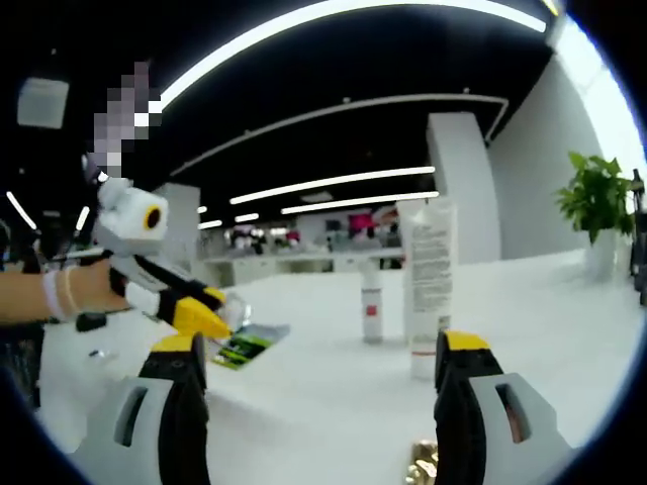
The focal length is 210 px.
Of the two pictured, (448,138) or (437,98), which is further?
(448,138)

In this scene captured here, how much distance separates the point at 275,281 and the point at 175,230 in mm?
3511

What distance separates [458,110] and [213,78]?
3.133 m

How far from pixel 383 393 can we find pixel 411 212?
0.580 ft

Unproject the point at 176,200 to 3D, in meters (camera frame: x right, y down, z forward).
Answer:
(-2.835, -0.794, 3.443)

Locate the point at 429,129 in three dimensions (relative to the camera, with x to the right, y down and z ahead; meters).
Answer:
(1.510, -1.565, 2.442)

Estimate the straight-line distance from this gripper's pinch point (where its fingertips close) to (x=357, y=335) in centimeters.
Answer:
21.6

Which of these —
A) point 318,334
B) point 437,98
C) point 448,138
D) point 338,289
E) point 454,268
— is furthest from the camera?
point 448,138

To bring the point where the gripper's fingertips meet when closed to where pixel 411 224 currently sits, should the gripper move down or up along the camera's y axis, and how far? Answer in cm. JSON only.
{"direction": "up", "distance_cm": 7.0}

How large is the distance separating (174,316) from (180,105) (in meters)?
3.014

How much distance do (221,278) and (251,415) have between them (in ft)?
10.854

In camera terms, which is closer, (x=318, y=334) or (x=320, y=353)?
(x=320, y=353)

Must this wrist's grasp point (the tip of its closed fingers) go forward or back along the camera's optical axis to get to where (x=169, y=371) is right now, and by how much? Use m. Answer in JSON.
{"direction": "back", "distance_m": 0.072}

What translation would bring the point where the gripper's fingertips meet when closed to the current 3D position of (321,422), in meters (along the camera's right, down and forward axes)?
(-0.011, 0.097, 0.004)

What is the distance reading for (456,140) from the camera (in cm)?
212.7

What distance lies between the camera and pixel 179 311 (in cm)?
13.6

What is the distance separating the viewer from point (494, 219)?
193.8 cm

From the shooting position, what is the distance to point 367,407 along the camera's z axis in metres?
0.146

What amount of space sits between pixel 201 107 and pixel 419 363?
122.68 inches

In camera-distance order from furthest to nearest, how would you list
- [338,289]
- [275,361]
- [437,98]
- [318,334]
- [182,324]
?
[437,98] > [338,289] > [318,334] > [275,361] > [182,324]

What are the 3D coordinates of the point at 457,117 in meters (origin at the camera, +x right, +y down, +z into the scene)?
(1.832, -1.667, 2.103)

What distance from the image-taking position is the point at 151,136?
2217 mm

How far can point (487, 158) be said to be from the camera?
6.450 ft

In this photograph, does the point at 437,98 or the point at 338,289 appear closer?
the point at 338,289

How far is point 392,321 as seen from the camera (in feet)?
1.159

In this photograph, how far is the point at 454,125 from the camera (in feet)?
6.979

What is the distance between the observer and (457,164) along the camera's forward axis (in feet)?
6.992
